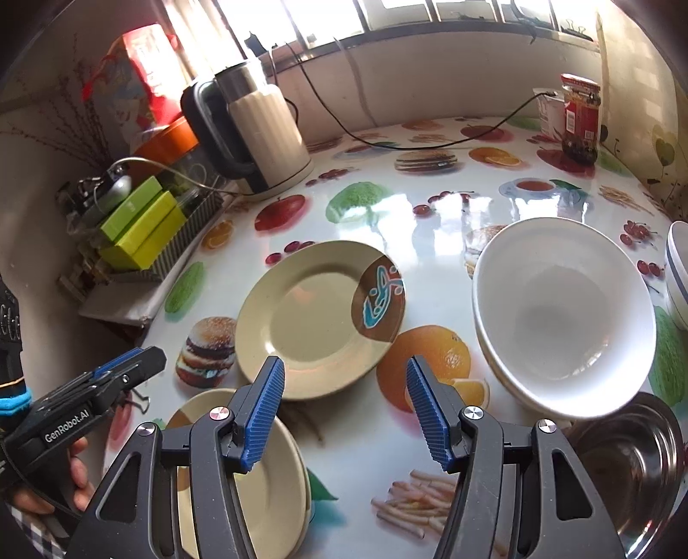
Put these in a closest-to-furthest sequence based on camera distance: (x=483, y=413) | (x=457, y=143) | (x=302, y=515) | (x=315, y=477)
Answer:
(x=483, y=413), (x=302, y=515), (x=315, y=477), (x=457, y=143)

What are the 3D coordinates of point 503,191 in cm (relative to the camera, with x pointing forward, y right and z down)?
(24.8, 18.4, -11.6)

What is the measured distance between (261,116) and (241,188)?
5.49 inches

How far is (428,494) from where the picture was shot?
11.5 centimetres

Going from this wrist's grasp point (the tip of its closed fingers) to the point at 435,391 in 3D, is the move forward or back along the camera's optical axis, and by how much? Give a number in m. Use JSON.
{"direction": "back", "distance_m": 0.041}

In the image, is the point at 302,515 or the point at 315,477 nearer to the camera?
the point at 302,515

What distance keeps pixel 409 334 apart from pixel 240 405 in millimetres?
134

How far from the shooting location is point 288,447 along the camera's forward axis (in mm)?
138

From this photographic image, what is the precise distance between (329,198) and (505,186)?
0.228m

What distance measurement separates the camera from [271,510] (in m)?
0.128

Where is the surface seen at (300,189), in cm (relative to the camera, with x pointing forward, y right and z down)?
(39.4, -6.8, -16.2)

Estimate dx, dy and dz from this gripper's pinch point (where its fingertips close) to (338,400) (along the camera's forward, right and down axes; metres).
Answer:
(0.044, -0.004, 0.039)

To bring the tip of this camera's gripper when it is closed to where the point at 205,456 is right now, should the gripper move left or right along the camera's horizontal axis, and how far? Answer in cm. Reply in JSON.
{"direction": "left", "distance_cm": 3.9}

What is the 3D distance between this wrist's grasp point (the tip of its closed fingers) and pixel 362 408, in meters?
0.055

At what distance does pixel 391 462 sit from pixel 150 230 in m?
0.510

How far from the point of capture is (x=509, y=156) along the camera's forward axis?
0.291 metres

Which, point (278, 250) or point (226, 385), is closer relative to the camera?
point (226, 385)

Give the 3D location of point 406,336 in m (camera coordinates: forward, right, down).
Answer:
(0.186, 0.046, 0.032)

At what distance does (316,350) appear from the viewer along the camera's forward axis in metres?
0.195

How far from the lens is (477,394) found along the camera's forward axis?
0.143m

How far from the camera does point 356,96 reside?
1.492 ft

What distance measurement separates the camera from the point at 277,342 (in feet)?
0.694

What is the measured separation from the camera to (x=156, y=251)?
0.406m

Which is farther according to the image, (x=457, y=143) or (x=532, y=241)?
(x=457, y=143)

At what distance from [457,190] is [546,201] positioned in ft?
0.360

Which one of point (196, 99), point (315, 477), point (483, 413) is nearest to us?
point (483, 413)

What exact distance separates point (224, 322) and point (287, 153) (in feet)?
0.933
